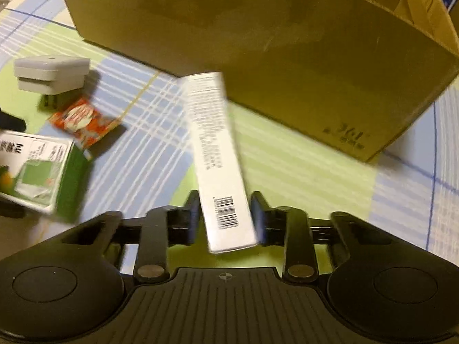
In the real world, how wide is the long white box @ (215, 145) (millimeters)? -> I'd estimate 24 millimeters.
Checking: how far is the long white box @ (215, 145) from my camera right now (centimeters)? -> 15.3 centimeters.
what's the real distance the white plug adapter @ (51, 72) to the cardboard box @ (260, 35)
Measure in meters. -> About 0.160 meters, straight-line.
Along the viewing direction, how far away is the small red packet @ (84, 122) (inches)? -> 7.2 inches.
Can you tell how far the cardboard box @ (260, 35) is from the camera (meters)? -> I'd say 0.144 meters.
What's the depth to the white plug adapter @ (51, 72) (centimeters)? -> It's about 16.6 centimeters away.
